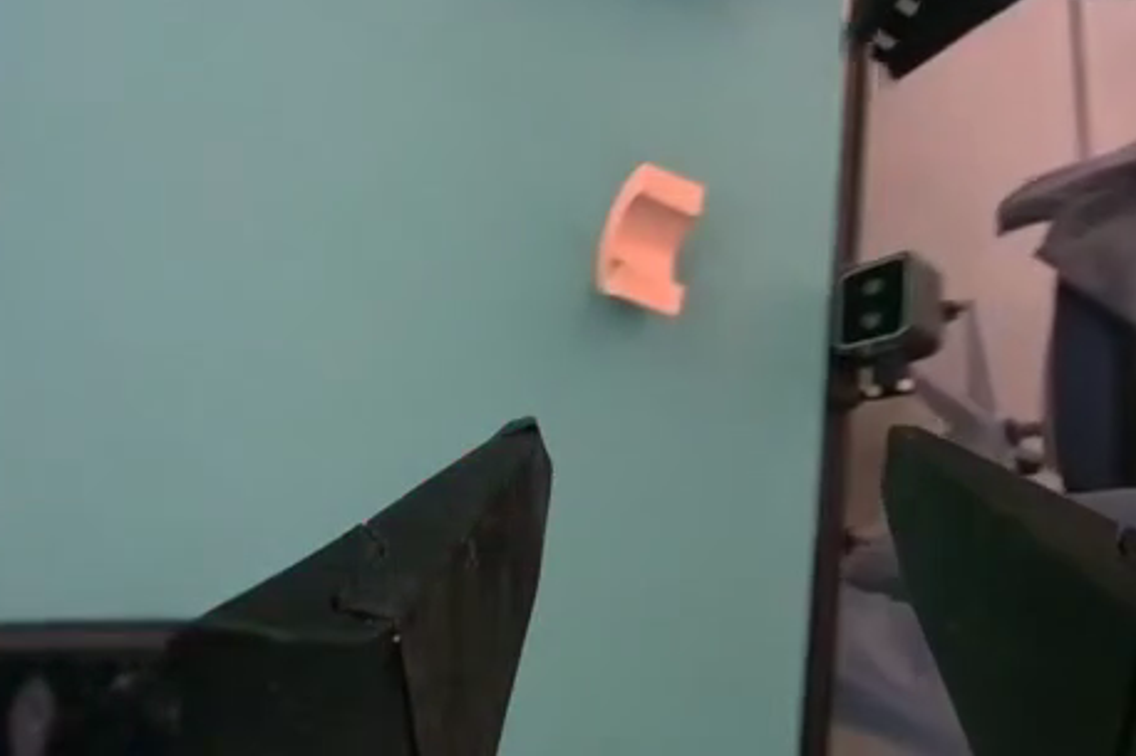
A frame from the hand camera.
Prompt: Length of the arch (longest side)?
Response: That's around 59 millimetres.

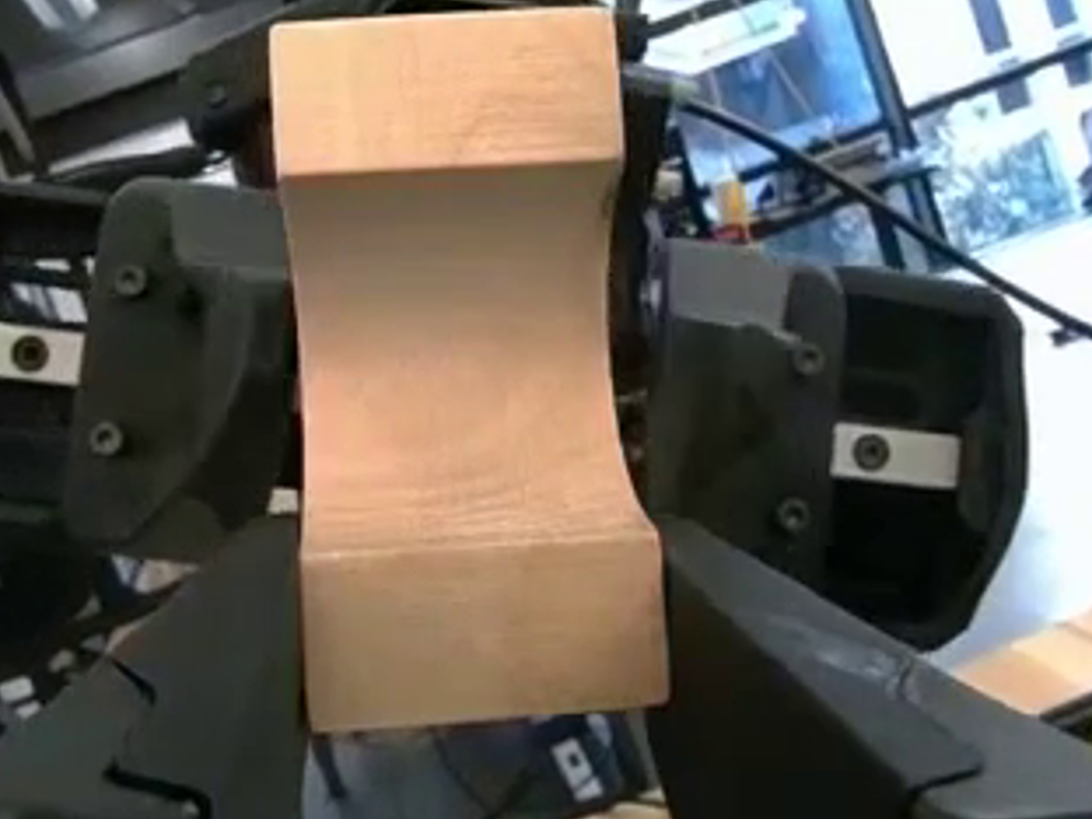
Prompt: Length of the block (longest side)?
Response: That's around 61 millimetres.

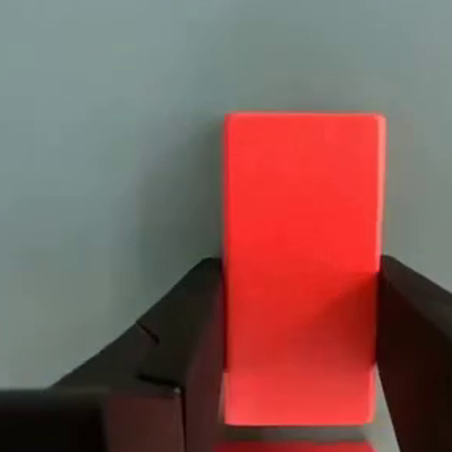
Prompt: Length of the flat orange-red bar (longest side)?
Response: That's around 59 millimetres.

